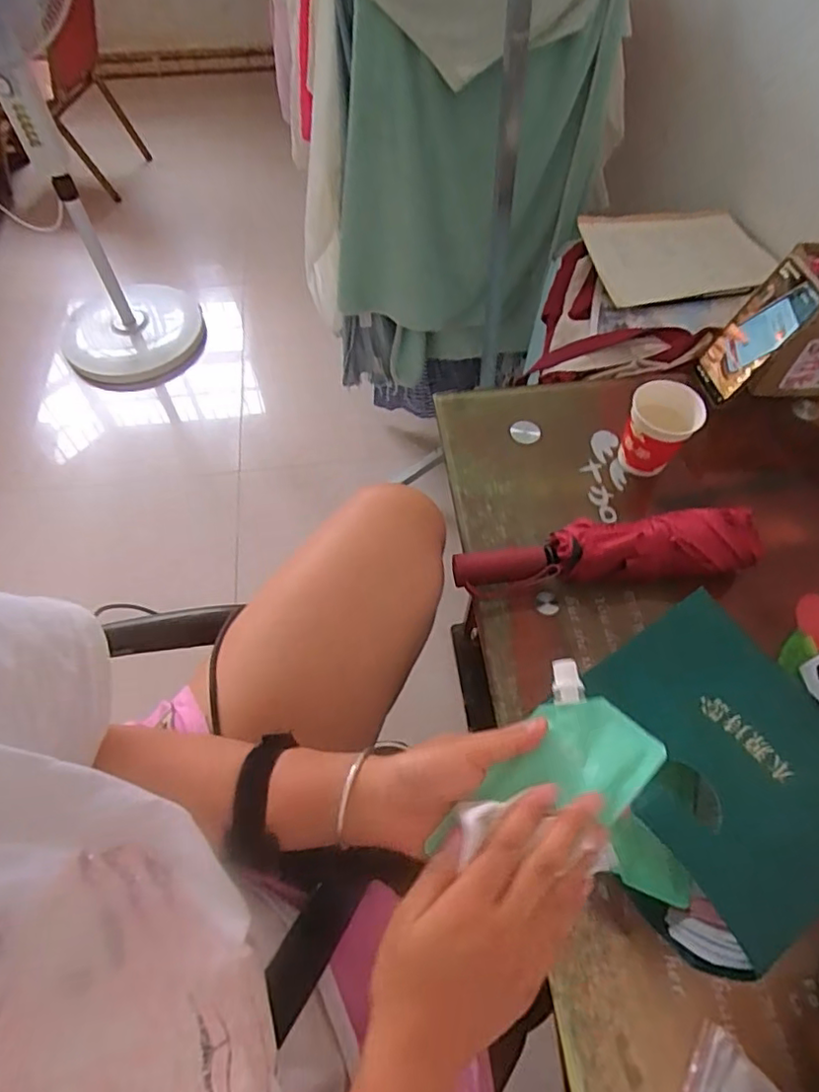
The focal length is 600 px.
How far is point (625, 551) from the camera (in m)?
0.575
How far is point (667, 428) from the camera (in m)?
0.634
